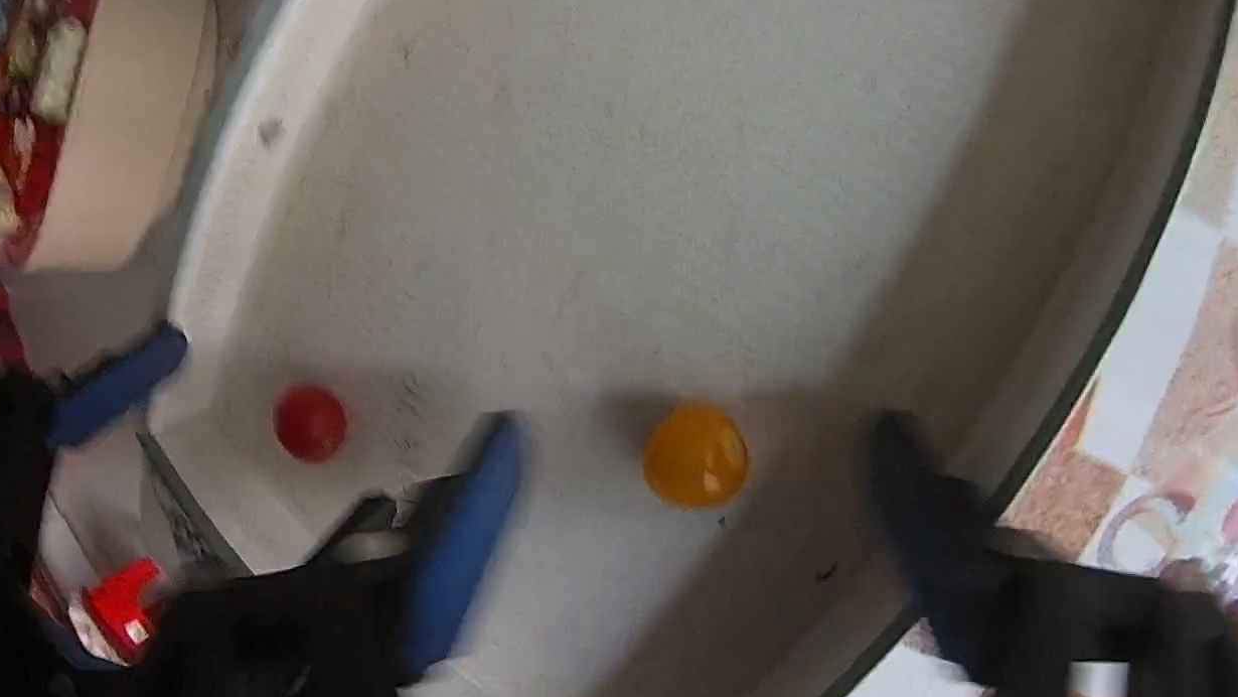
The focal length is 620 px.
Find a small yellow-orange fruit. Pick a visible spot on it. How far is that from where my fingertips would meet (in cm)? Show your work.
Where the fingertips would meet: at (699, 436), depth ~ 12.9 cm
Small yellow-orange fruit: at (697, 455), depth ~ 12.3 cm
Ahead = object depth - fingertip depth = 12.3 - 12.9 = -0.6 cm
Right of the fingertips ~ 0.0 cm
Down from the fingertips ~ 0.3 cm
Straight-line distance = sqrt(ahead**2 + right**2 + down**2) = sqrt((-0.6)**2 + 0.0**2 + 0.3**2) = 0.7 cm
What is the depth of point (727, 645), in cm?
13.4
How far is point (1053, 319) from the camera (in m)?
0.12
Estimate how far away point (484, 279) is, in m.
0.15
